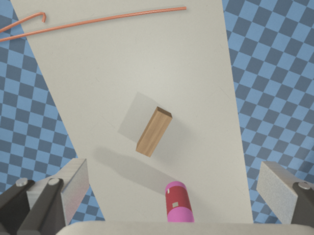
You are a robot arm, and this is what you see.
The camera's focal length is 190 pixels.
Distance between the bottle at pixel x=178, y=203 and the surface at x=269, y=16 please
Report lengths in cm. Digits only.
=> 34.2
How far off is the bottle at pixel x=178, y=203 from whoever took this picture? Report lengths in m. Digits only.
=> 0.337
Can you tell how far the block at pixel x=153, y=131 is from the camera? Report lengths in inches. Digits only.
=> 13.0
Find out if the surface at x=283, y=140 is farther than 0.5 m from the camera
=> No
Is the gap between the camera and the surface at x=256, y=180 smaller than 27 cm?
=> No
